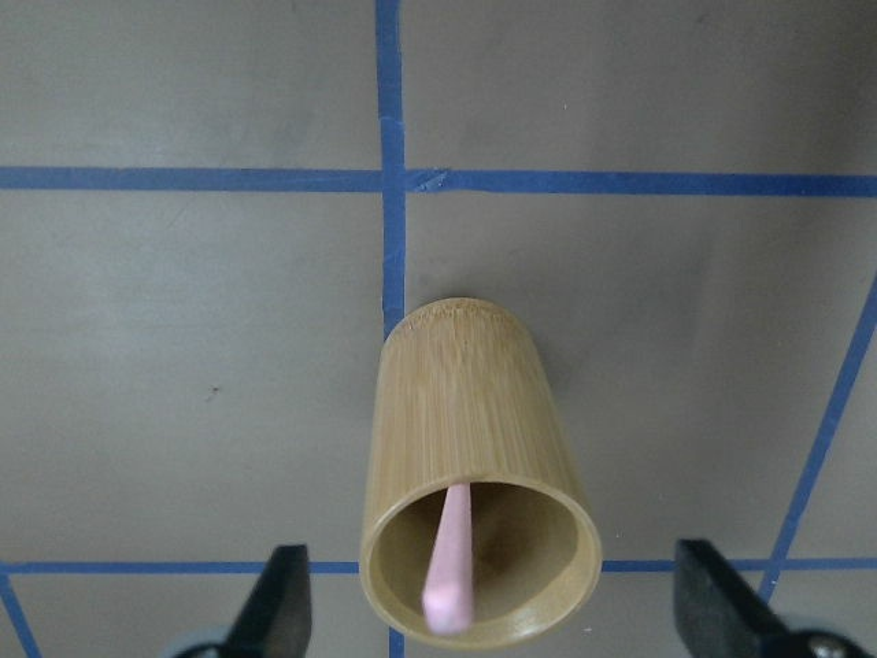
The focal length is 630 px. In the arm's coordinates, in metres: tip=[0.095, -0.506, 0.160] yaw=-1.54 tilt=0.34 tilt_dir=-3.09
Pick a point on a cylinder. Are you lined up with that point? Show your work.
Cylinder: pixel (463, 405)
Spot straight below the gripper: (475, 434)
Error right in the picture: about -0.003 m
Error up in the picture: about 0.000 m
Picture right, in the arm's axes = (cos(yaw), sin(yaw)) = (cos(-1.54), sin(-1.54)) = (0.031, -1.000)
Picture up, in the arm's axes = (-sin(yaw), cos(yaw)) = (1.000, 0.031)
Move = error right * picture right + error up * picture up = -0.003 * (0.031, -1.000) + 0.000 * (1.000, 0.031) = (0.000, 0.003) m
Target = tip + move = (0.095, -0.506) + (0.000, 0.003) = (0.095, -0.503) m
Length of the move = sqrt(0.000^2 + 0.003^2) = 0.003 m
Lined up (within 0.02 m)? 0.003 < 0.02, so yes
